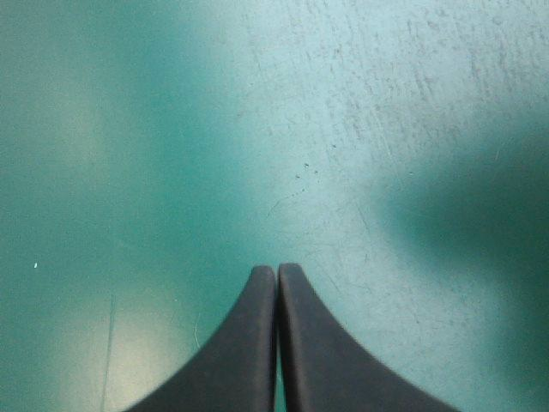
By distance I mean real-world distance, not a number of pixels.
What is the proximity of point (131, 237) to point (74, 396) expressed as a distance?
12.9cm

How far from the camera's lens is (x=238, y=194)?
14.28 inches

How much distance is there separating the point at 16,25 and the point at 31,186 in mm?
163

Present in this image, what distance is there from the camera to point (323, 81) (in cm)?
38.4

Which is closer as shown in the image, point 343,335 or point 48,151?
point 343,335

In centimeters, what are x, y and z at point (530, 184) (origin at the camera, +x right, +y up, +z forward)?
(21.4, 0.1, 35.4)

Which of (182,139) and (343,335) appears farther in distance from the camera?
(182,139)

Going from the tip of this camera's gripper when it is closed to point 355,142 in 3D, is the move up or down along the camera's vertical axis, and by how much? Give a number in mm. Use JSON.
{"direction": "up", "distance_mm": 68}

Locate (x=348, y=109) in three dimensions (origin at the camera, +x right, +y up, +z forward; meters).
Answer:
(0.069, 0.067, 0.377)

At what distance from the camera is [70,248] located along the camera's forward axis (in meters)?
0.360

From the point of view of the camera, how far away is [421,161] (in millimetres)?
363

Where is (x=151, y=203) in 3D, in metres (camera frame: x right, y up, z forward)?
(-0.103, -0.016, 0.365)

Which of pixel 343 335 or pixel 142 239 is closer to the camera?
pixel 343 335

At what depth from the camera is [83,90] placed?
392mm

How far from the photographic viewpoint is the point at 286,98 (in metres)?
0.382

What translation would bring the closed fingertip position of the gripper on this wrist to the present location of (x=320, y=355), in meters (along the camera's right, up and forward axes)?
(0.007, 0.002, -0.047)

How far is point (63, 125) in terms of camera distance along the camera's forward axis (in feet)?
1.263

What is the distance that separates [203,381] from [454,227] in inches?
12.81

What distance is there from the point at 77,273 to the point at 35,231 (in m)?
0.053

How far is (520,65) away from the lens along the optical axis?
1.244 ft

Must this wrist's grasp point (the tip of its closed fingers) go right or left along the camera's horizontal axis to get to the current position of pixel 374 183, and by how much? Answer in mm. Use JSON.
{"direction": "right", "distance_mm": 86}

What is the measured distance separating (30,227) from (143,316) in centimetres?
12.6

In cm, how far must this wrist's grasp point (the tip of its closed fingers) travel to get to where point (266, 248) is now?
23.3

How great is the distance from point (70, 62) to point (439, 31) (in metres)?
0.341

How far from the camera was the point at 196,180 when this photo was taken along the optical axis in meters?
0.368
